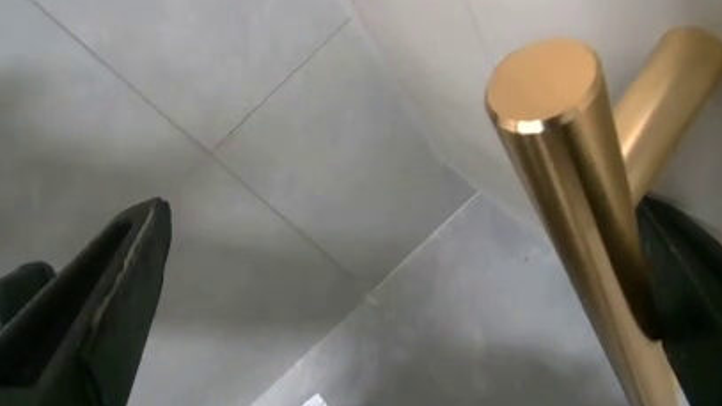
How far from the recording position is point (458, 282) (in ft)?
2.893

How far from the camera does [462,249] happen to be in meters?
0.911

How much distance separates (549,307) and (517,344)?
2.68 inches

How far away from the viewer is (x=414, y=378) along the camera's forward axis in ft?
2.750

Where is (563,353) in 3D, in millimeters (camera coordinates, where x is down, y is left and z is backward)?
(200, -267, -758)

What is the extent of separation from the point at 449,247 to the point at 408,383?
223 millimetres

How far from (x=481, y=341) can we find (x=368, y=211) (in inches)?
9.69

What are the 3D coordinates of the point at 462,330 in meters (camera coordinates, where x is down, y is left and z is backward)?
(0.188, -0.148, -0.842)

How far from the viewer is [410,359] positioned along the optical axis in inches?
33.77

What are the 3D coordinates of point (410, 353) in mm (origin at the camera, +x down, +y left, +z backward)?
(228, -74, -863)

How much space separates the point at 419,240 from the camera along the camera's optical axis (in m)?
0.891

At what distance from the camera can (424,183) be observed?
32.85 inches

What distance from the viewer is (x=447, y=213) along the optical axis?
35.00 inches

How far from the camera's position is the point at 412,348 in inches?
34.04

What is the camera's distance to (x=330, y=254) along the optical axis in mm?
838
